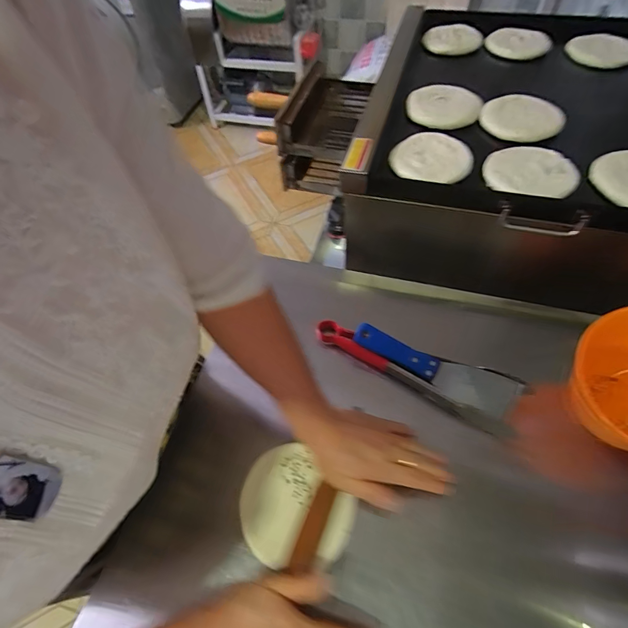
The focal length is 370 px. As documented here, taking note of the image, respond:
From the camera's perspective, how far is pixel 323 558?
400 mm

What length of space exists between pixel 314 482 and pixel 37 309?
1.198 feet

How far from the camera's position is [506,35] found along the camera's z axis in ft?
2.646

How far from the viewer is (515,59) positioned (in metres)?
0.775

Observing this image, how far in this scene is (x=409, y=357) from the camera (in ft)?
1.633

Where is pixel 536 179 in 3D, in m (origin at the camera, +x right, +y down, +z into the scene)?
(0.330, -0.200, 0.552)

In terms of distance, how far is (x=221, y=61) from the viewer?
1947 millimetres

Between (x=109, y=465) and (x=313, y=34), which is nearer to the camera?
(x=109, y=465)

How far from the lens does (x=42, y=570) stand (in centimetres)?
22.1

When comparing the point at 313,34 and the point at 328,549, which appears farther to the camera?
the point at 313,34

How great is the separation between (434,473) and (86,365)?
1.220 feet

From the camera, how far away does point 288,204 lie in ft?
6.067

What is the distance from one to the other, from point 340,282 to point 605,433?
1.500 ft

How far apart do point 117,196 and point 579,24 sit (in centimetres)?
104.0

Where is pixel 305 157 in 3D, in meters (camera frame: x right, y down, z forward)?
(-0.016, -0.321, 0.760)

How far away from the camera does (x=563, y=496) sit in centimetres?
53.5

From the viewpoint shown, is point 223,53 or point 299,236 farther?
point 223,53

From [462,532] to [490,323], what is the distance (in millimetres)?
364

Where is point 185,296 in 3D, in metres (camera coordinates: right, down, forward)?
(-0.101, -0.014, 0.291)

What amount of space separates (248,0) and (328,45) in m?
0.575

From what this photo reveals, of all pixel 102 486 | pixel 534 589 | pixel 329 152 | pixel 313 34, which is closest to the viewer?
pixel 102 486

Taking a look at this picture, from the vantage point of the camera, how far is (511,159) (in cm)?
58.8

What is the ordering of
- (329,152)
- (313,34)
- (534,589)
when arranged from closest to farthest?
1. (534,589)
2. (329,152)
3. (313,34)
